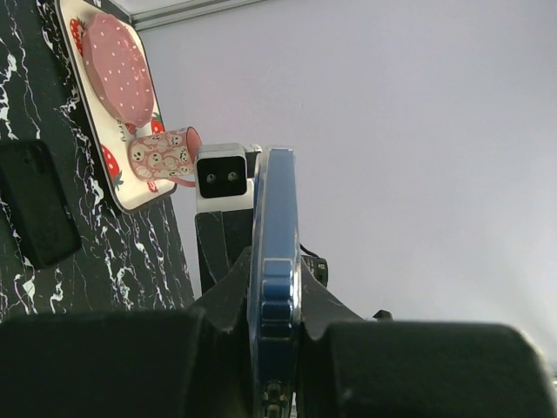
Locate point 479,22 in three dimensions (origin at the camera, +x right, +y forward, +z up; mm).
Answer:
(431, 723, 409)

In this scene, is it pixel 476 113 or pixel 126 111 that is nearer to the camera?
pixel 126 111

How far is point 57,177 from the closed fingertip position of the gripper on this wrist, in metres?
0.41

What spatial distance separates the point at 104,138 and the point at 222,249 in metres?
0.42

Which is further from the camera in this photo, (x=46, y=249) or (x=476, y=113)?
(x=476, y=113)

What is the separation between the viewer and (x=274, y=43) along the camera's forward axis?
2.549ft

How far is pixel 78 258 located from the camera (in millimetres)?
466

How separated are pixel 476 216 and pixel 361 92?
15.65 inches

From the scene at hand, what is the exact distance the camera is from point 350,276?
2.813 feet

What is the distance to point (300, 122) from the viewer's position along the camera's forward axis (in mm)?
803

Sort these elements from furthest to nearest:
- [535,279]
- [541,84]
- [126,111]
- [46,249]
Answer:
[535,279] → [541,84] → [126,111] → [46,249]

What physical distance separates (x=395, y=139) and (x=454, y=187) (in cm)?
17.9

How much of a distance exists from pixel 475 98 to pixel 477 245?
33.9cm

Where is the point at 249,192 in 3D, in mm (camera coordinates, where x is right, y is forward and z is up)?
(-27, 304, 17)

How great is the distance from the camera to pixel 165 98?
2.704 feet

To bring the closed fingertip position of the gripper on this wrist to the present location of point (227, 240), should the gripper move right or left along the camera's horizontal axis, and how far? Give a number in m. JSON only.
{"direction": "left", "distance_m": 0.040}

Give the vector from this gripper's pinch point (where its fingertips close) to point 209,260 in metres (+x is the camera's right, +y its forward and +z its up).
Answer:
(-0.051, 0.104, -0.017)

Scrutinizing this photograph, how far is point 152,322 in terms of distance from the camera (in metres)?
0.03

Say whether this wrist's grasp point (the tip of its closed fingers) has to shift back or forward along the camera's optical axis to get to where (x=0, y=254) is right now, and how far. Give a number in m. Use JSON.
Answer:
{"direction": "forward", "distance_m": 0.205}

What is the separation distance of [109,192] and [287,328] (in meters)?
0.56

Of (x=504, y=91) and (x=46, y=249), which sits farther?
(x=504, y=91)

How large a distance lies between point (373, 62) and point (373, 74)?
2.6 centimetres

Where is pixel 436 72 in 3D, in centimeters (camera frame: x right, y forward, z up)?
(34.9, 75.0, 31.1)

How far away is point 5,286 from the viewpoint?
0.35 m

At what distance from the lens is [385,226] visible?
0.82m

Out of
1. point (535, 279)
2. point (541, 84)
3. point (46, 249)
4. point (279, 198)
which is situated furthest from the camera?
point (535, 279)

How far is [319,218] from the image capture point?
83.8 cm
